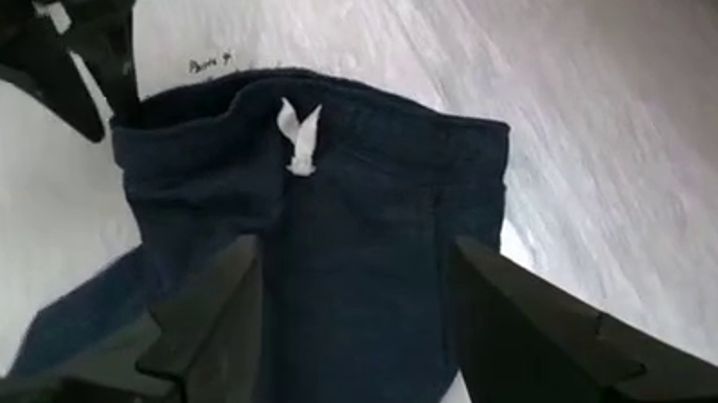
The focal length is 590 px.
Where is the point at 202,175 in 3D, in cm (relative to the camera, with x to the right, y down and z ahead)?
(-8.7, -1.4, 31.3)

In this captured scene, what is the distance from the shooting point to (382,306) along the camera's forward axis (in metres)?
0.30

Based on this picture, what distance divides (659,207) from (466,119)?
0.11 meters

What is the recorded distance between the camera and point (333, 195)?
319mm

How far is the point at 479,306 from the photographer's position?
9.1 centimetres

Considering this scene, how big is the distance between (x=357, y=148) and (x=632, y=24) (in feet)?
0.58

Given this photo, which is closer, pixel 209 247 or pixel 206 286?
pixel 206 286

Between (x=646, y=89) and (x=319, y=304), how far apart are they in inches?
8.46

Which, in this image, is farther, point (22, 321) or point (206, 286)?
point (22, 321)

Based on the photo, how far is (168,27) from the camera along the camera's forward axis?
0.39 metres

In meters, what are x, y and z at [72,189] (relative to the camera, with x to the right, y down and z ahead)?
(-0.185, -0.007, 0.357)

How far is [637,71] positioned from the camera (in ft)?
1.11

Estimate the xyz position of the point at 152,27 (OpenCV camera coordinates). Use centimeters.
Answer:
(-14.5, -12.1, 38.6)

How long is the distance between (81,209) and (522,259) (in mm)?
264

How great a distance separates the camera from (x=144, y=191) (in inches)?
12.28

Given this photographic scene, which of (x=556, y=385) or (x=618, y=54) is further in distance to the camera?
(x=618, y=54)

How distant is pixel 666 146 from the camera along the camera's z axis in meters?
0.32

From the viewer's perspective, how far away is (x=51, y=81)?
27.6 centimetres

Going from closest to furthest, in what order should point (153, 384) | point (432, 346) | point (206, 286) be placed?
1. point (153, 384)
2. point (206, 286)
3. point (432, 346)

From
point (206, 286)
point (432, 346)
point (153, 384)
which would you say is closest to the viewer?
point (153, 384)

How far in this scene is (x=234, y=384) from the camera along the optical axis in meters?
0.08

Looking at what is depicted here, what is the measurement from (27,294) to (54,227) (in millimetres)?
43

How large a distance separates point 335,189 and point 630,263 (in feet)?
0.50
